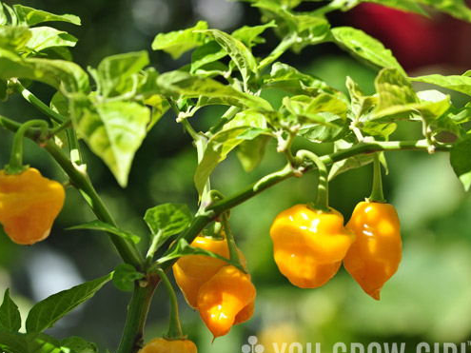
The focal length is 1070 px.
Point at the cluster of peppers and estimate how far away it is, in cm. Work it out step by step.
Pixel: (337, 241)
Edge pixels: (274, 245), (400, 237)
Apparent size = √((400 - 274)² + (245 - 237)²) = 126 px
Physical size ≈ 5.5 cm
Distance = focal length × physical size / apparent size = 1070 × 5.5 / 126 = 46.7 cm
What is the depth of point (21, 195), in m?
0.425
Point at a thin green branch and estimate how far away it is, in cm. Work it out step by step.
Pixel: (288, 174)
Edge pixels: (163, 265), (448, 146)
Apparent size = √((448 - 163)² + (265 - 146)²) = 309 px
Physical size ≈ 12.9 cm
Distance = focal length × physical size / apparent size = 1070 × 12.9 / 309 = 44.7 cm
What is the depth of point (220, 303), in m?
0.461
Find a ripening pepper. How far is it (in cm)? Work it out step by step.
Pixel: (374, 245)
Edge pixels: (371, 296), (376, 202)
Apparent size = √((376 - 371)² + (296 - 202)²) = 94 px
Physical size ≈ 4.2 cm
Distance = focal length × physical size / apparent size = 1070 × 4.2 / 94 = 47.8 cm
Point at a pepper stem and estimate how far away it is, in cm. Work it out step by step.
Pixel: (174, 308)
Edge pixels: (160, 267), (177, 339)
Apparent size = √((177 - 160)² + (339 - 267)²) = 74 px
Physical size ≈ 3.2 cm
Distance = focal length × physical size / apparent size = 1070 × 3.2 / 74 = 46.3 cm
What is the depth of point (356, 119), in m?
0.449
